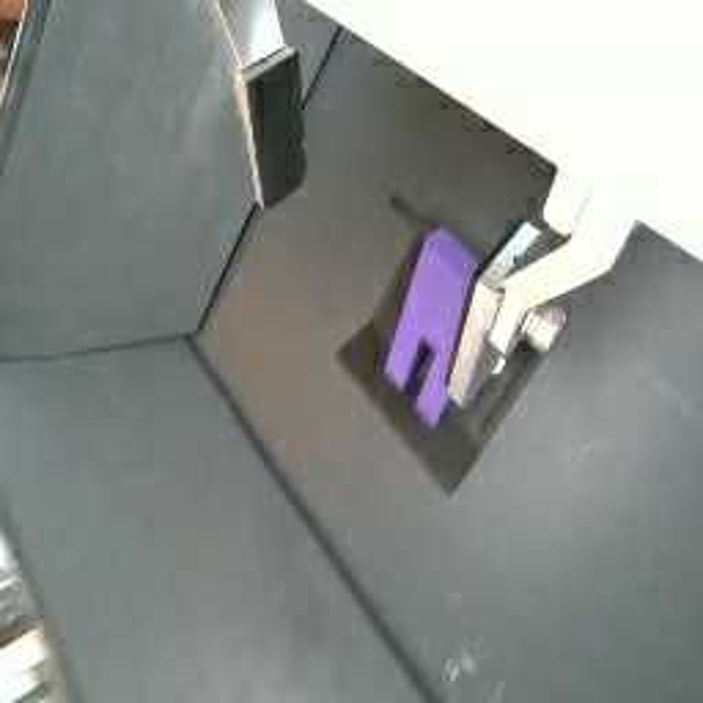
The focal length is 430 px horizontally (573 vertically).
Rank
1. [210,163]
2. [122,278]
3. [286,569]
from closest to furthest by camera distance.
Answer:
[286,569]
[210,163]
[122,278]

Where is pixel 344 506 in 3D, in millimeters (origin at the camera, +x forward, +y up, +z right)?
(386, -105, 1)

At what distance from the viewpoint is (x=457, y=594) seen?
339 millimetres

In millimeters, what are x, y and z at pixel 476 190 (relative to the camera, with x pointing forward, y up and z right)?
(330, 93, 103)

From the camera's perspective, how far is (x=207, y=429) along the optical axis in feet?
1.40

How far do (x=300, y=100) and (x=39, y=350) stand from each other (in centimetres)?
43.1

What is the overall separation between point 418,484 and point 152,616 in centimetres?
23.7

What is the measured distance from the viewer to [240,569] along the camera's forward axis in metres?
0.37

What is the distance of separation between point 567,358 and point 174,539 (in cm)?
34.2

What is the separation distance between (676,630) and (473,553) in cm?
12.8

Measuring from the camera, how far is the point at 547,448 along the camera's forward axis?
308mm

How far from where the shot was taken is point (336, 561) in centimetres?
38.9

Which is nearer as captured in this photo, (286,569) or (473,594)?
(473,594)

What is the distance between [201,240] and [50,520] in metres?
0.24

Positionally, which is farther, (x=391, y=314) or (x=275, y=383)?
(x=275, y=383)

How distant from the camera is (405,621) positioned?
1.180 feet

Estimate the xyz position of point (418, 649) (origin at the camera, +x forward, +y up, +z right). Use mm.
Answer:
(354, -186, 62)

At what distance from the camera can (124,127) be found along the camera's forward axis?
1.263 ft

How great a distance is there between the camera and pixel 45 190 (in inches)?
15.59

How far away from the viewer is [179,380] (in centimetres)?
44.9

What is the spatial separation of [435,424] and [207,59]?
0.30 metres

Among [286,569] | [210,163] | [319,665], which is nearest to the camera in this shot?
[319,665]

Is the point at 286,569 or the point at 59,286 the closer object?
the point at 286,569
